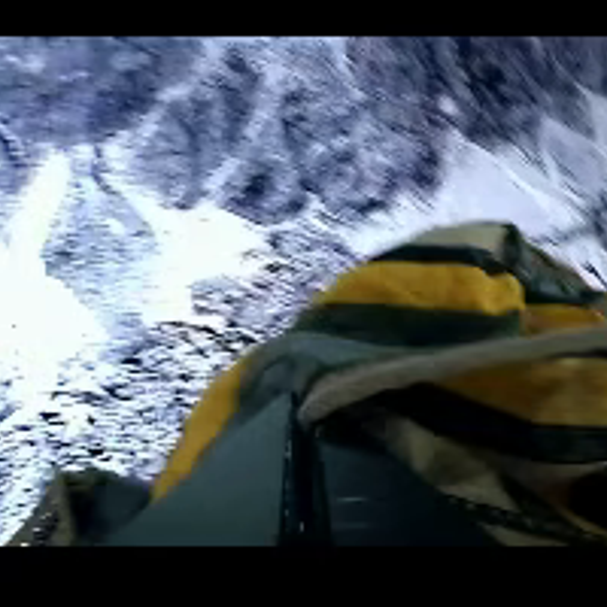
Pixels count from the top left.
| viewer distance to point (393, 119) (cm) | 50.4 |
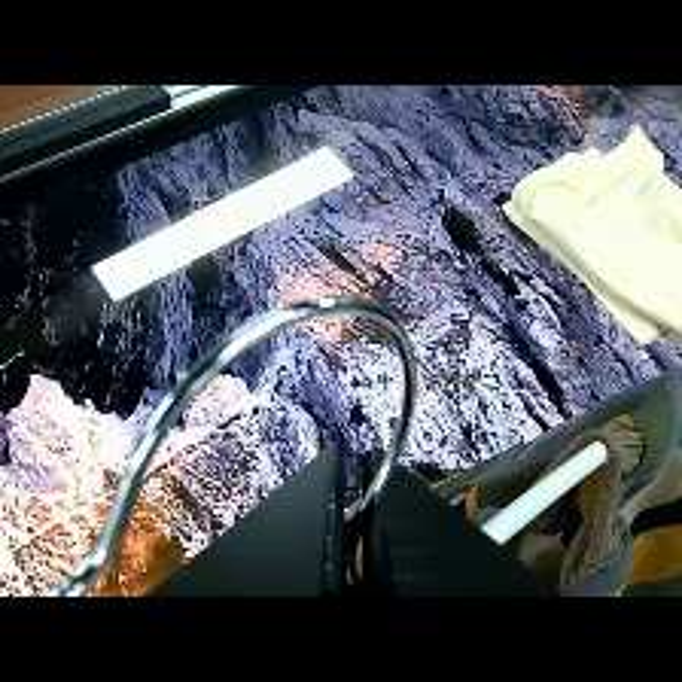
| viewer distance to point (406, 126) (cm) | 80.4 |
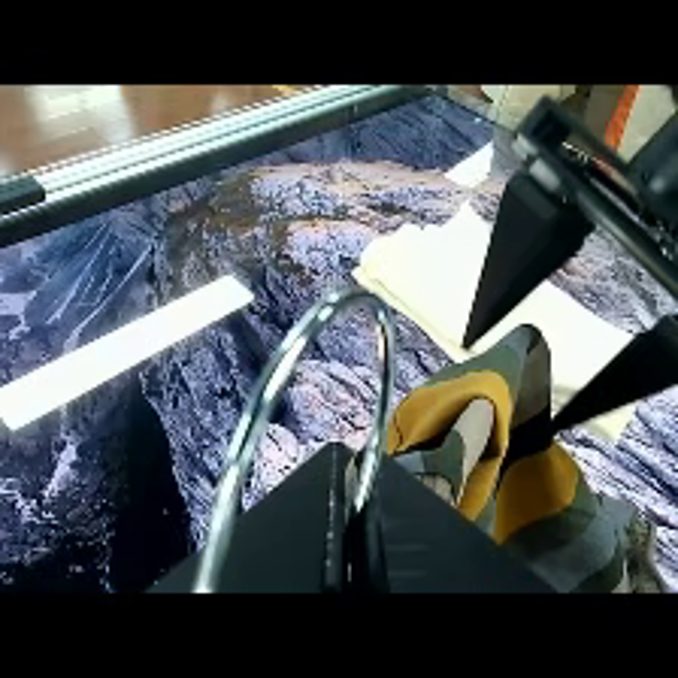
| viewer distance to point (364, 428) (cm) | 64.4 |
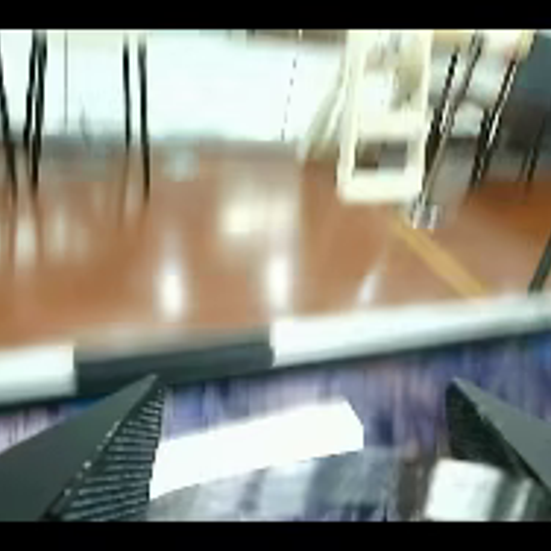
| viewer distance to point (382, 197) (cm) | 334.6 |
